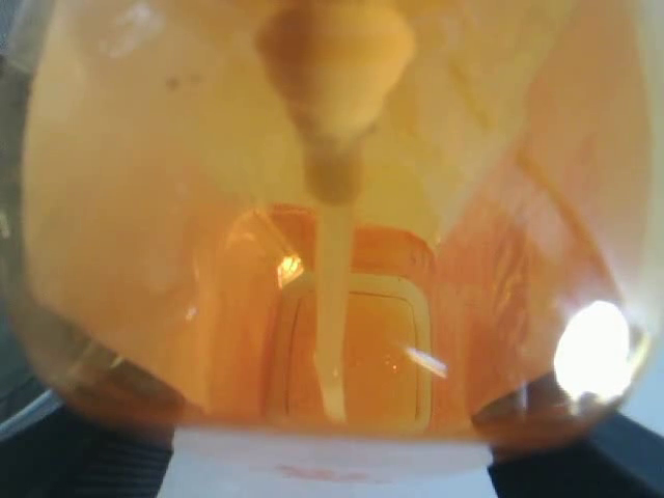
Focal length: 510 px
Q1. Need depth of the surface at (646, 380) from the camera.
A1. 32.7 cm

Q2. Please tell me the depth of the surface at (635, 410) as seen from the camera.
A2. 31.2 cm

